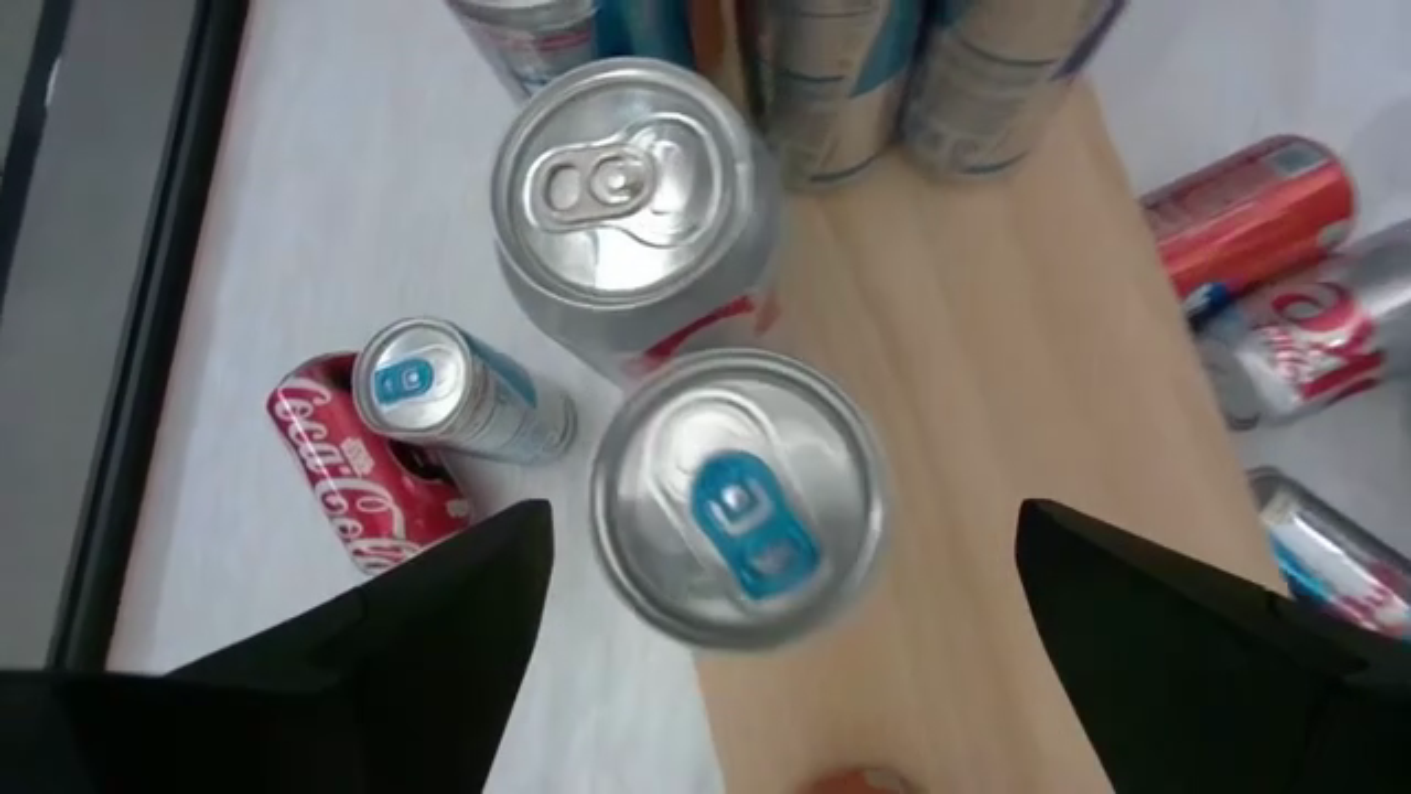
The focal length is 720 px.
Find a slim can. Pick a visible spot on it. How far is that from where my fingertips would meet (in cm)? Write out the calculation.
Where the fingertips would meet: pixel (777, 529), depth ≈ 11.0 cm
Slim can: pixel (448, 395), depth ≈ 28.5 cm
Forward = object depth - fingertip depth = 28.5 - 11.0 = 17.5 cm
Right of the fingertips ≈ -11.5 cm
Down from the fingertips ≈ -2.2 cm
Total distance = √(forward² + right² + down²) = √(17.5² + (-11.5)² + (-2.2)²) = 21.1 cm
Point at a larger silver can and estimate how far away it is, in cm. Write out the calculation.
Location: (737, 503)
Edges: (739, 349), (739, 649)
Span in pixels = 649 - 349 = 300 px
Physical span ≈ 5.1 cm
Depth = focal length × physical span / span in pixels = 720 × 5.1 / 300 = 12.2 cm
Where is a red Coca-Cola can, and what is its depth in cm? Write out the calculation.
Location: (1251, 219)
Edges: (1226, 158), (1283, 275)
Span in pixels = √((1283 - 1226)² + (275 - 158)²) = 130 px
Physical span ≈ 6.3 cm
Depth = focal length × physical span / span in pixels = 720 × 6.3 / 130 = 34.9 cm
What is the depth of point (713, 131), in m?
0.143
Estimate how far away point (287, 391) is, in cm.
36.6
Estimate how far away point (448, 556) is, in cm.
8.4
